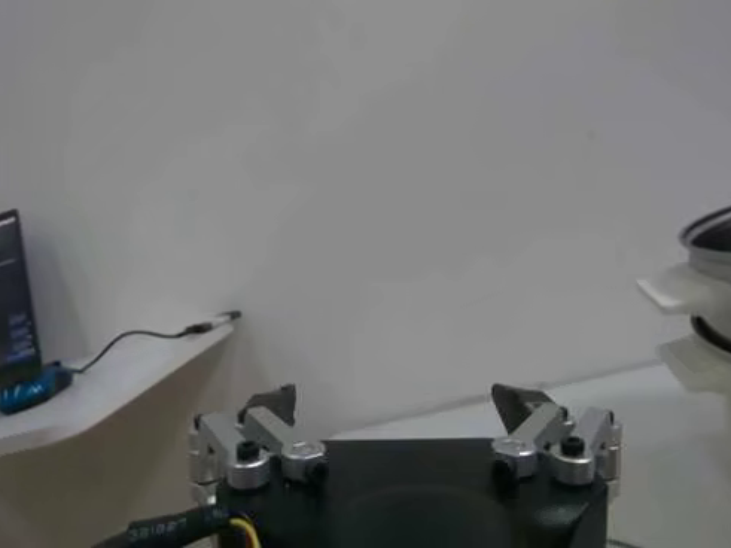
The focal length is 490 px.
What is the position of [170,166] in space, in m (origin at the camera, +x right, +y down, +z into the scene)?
(-0.295, -0.163, 0.742)

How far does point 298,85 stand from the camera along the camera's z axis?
0.692 meters

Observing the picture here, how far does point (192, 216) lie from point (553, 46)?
0.559 meters

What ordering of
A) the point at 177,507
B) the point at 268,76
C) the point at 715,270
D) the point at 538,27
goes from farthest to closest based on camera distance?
the point at 177,507 → the point at 268,76 → the point at 538,27 → the point at 715,270

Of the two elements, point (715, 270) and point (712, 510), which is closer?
point (715, 270)

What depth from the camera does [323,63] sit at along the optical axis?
68.1cm

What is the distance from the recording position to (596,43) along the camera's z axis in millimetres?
618

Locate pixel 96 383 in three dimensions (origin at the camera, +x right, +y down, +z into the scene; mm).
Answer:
(-310, 126, 560)

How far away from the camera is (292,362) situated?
757mm

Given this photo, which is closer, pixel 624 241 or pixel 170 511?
pixel 624 241

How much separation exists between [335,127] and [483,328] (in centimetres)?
35.4

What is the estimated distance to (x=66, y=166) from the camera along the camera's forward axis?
770mm

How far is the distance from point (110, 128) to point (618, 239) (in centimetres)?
75.7

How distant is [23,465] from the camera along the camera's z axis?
86.7cm

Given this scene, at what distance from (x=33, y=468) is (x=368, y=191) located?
774mm

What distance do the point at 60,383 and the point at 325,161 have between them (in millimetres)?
432

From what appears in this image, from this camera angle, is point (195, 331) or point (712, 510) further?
point (195, 331)

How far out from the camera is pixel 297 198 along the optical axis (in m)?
0.717

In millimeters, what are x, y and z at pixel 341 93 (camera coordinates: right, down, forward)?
(-33, -252, 683)

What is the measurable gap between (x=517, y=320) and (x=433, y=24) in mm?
419

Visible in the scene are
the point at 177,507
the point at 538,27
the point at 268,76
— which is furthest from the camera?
the point at 177,507

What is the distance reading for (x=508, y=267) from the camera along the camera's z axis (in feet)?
2.234

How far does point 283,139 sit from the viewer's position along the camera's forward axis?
70.7 cm
